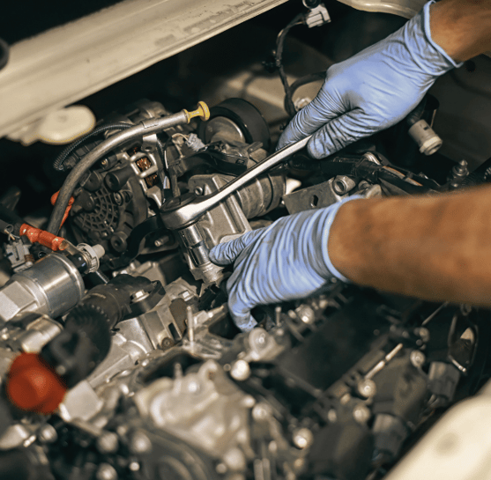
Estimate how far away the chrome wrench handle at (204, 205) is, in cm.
74.8
